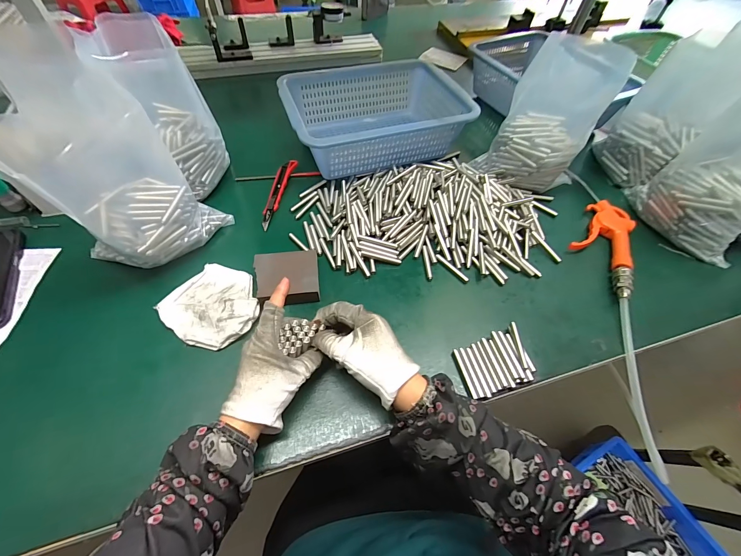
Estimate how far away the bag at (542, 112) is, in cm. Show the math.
Opposite edges: (597, 40), (512, 185)
Physical size parallel to the image plane ≈ 26.5 cm
Size in pixels = √((597 − 512)² + (185 − 40)²) = 168 px
Focal length ≈ 320 px
Distance = focal length × physical size / size in pixels = 320 × 26.5 / 168 = 50.5 cm
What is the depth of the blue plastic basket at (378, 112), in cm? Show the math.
Opposite edges: (292, 130), (478, 104)
Physical size parallel to the image plane ≈ 34.6 cm
Size in pixels = √((478 − 292)² + (130 − 104)²) = 188 px
Distance = focal length × physical size / size in pixels = 320 × 34.6 / 188 = 58.9 cm
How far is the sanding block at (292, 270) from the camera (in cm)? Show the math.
Opposite edges: (255, 276), (318, 276)
Physical size parallel to the image plane ≈ 8.2 cm
Size in pixels = 318 − 255 = 63 px
Distance = focal length × physical size / size in pixels = 320 × 8.2 / 63 = 41.7 cm
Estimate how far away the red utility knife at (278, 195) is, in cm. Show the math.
Opposite edges: (294, 159), (263, 228)
Physical size parallel to the image plane ≈ 12.3 cm
Size in pixels = √((294 − 263)² + (228 − 159)²) = 76 px
Distance = focal length × physical size / size in pixels = 320 × 12.3 / 76 = 51.8 cm
